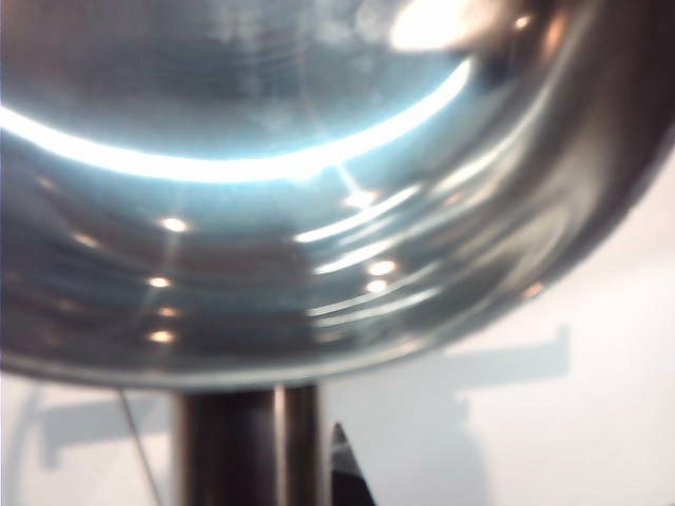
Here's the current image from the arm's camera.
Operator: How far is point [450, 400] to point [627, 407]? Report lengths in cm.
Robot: Around 7.8cm
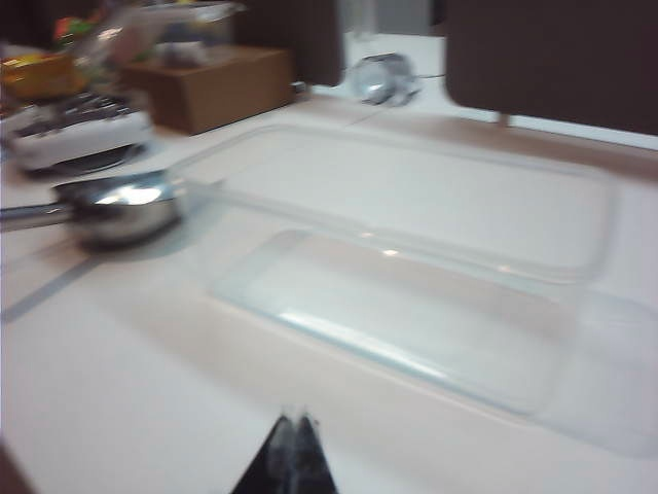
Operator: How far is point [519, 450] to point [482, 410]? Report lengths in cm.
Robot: Around 2.9cm
